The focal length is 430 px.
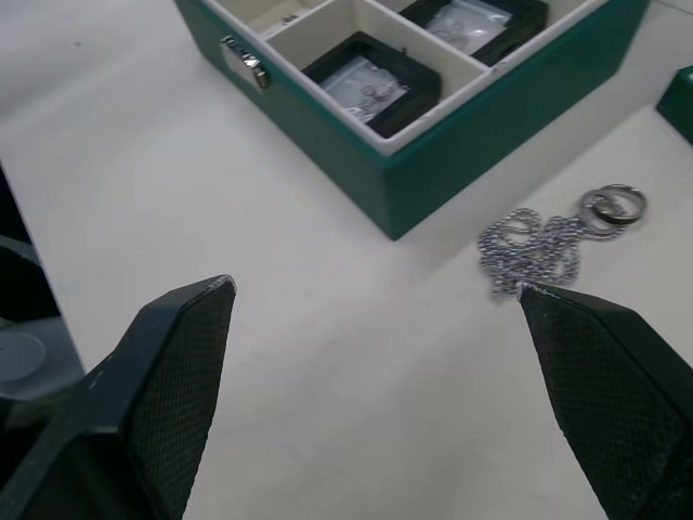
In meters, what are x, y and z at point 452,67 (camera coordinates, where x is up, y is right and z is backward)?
(0.095, 0.053, -0.209)

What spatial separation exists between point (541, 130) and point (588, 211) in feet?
0.172

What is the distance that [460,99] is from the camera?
0.542 ft

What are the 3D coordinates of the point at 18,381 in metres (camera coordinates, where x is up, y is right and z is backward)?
(-0.104, -0.275, -0.351)

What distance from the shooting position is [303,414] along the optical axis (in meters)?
0.169

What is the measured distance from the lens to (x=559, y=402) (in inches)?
3.41

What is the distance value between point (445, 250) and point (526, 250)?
0.118ft

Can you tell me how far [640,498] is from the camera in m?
0.064

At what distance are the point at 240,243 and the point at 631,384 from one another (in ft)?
0.599

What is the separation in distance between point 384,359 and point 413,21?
19.3 cm

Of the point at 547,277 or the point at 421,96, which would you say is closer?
the point at 547,277

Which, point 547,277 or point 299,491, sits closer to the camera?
point 299,491

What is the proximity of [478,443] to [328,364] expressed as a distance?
0.067 meters

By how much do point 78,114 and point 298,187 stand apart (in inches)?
7.12

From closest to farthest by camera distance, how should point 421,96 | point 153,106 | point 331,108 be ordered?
1. point 331,108
2. point 421,96
3. point 153,106

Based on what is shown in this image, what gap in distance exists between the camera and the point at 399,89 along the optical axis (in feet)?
0.759

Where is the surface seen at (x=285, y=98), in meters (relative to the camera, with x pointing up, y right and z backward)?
(0.079, -0.030, -0.209)

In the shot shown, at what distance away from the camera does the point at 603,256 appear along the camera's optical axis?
18.3cm

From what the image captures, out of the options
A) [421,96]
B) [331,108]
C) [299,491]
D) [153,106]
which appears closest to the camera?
[299,491]

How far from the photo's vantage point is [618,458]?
6.8cm

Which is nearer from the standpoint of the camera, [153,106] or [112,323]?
[112,323]

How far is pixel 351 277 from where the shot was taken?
19.8 centimetres

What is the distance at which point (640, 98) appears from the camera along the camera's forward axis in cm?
21.7
